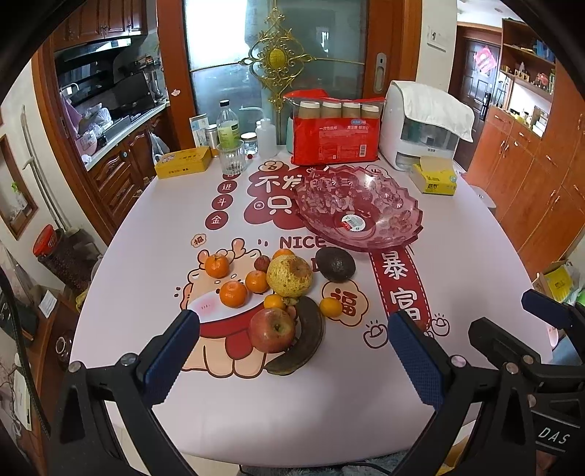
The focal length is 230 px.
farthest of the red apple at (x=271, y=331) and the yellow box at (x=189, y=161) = yellow box
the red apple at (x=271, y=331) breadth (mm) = 64
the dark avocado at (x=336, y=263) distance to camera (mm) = 363
